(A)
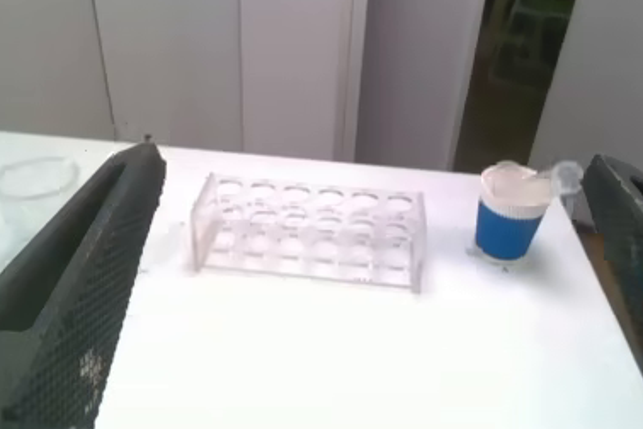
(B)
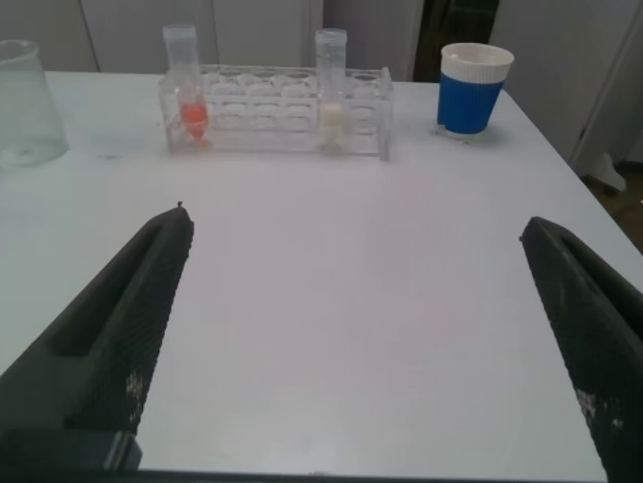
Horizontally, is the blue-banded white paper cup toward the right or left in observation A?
right
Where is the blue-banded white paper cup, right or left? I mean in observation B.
right
